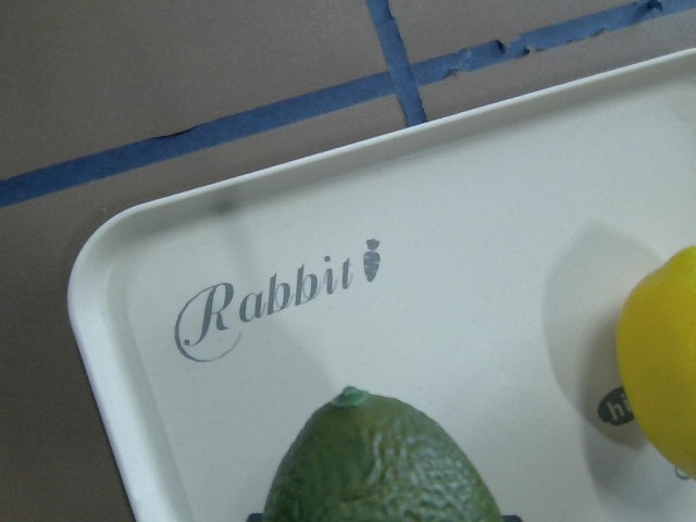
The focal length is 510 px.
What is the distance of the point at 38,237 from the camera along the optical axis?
0.188 metres

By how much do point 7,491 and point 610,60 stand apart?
302mm

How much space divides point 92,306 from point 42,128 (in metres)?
0.070

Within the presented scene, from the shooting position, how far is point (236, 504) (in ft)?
0.640

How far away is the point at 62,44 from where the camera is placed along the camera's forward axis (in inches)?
7.54

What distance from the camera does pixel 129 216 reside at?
0.182 metres

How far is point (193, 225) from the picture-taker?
19.5 cm

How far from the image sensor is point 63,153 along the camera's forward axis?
19.1 cm

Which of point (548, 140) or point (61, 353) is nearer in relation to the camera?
point (61, 353)

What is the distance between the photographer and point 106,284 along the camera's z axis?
0.188m

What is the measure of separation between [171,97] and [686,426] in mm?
223

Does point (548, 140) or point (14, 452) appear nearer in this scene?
point (14, 452)

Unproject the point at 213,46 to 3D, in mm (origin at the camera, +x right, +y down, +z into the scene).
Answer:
(-53, -86, 200)

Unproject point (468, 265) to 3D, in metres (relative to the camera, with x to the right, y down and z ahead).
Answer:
(0.050, 0.001, 0.212)

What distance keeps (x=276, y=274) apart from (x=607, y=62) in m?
0.175

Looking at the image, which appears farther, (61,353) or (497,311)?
(497,311)

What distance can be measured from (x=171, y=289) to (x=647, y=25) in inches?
9.43

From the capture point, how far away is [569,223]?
8.64 inches

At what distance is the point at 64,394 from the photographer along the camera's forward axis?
188 millimetres

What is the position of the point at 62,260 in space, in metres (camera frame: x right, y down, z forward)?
(-0.107, -0.001, 0.189)

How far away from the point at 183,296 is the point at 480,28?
0.547ft
